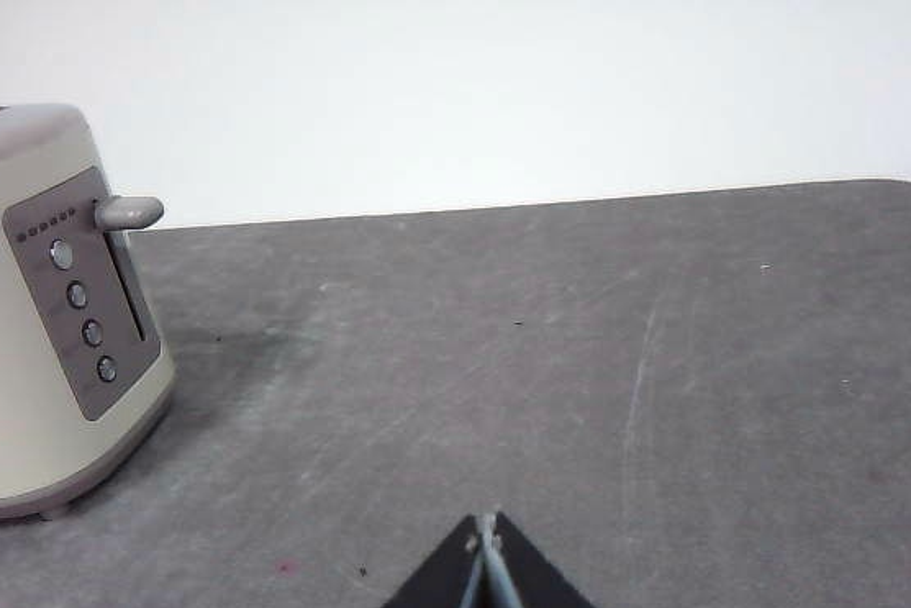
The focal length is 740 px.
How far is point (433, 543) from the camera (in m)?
0.335
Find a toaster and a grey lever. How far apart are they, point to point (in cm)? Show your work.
Toaster: pixel (63, 367), depth ≈ 35.3 cm
Grey lever: pixel (117, 213), depth ≈ 37.0 cm
Difference across the image ≈ 7.9 cm
Depth difference = 37.0 − 35.3 = 1.7 cm
Total distance = √(difference across the image² + depth difference²) = √(7.9² + 1.7²) = 8.1 cm
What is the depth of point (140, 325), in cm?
41.2
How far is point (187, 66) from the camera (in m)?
0.712
